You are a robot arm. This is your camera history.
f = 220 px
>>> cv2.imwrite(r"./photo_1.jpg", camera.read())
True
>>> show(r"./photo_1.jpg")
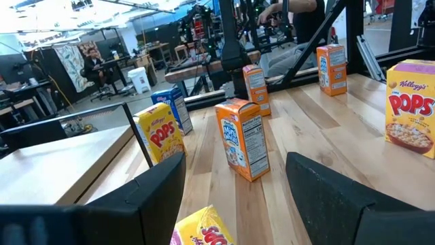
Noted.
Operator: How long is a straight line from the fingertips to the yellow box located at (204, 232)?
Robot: 5.9 cm.
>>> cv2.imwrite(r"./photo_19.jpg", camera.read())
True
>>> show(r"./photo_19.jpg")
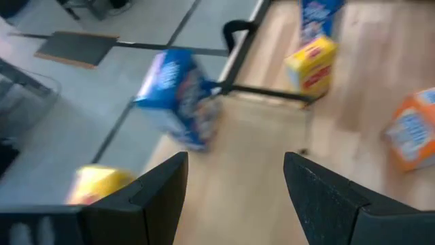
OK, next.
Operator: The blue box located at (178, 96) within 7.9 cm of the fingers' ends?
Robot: Nope.
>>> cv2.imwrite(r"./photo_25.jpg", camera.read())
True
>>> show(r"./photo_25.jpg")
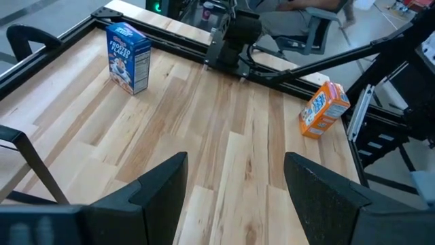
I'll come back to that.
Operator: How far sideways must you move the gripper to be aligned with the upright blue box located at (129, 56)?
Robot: 17.6 cm left, roughly.
